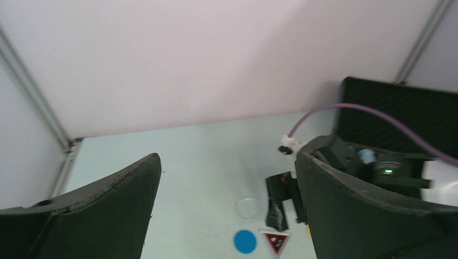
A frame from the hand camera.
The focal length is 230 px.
Can you tell me the distance from the gripper's fingers to the blue disc @ (243, 238), in cm? -> 43.2 cm.
What lateral offset separates the red triangle from the gripper's fingertips, in cm? -> Right 10.7 cm.
How much further along its pointing direction must the tool tip go to reach the level of the red triangle, in cm? -> 6.0 cm.
